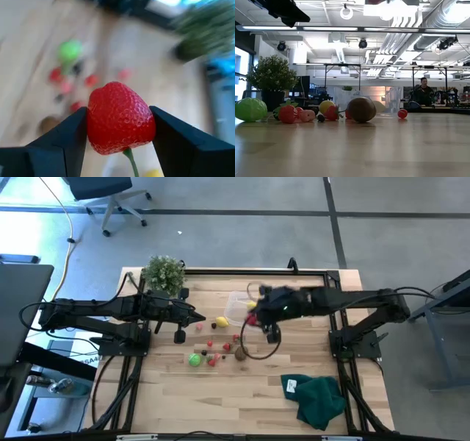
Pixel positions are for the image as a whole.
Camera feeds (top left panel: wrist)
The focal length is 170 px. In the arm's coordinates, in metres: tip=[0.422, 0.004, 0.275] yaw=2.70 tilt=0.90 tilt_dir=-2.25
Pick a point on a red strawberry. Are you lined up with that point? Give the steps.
Red strawberry: pixel (118, 118)
Going straight down, the gripper lands at: (120, 113)
Error right in the picture ≈ -0.008 m
Error up in the picture ≈ -0.011 m
Picture right, in the arm's axes = (cos(yaw), sin(yaw)) = (cos(2.70), sin(2.70)) = (-0.904, 0.427)
Picture up, in the arm's axes = (-sin(yaw), cos(yaw)) = (-0.427, -0.904)
Move = error right · picture right + error up · picture up = -0.008 · (-0.904, 0.427) + (-0.011) · (-0.427, -0.904) = (0.012, 0.007) m
New position = tip + move = (0.422, 0.004) + (0.012, 0.007) = (0.434, 0.011) m
Length of the move = √(0.012² + 0.007²) = 0.014 m
Lined up (within 0.02 m)? 0.014 < 0.02, so yes
